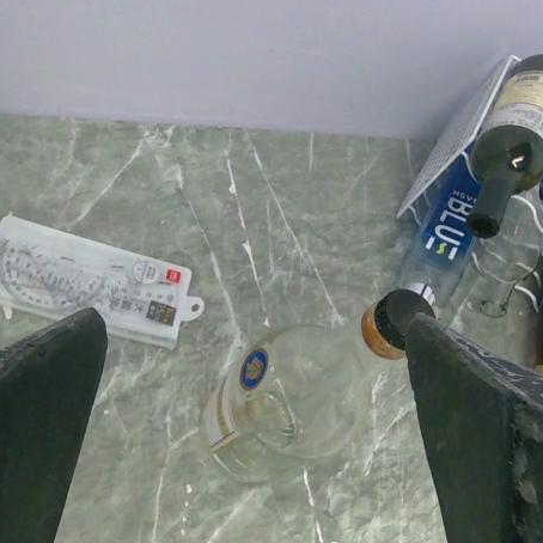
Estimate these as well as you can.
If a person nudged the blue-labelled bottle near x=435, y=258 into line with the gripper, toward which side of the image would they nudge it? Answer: left
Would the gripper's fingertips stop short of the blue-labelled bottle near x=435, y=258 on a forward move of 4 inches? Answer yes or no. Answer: yes
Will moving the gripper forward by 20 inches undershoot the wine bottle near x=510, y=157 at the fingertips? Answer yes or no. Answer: no
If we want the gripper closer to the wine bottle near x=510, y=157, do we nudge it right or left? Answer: right
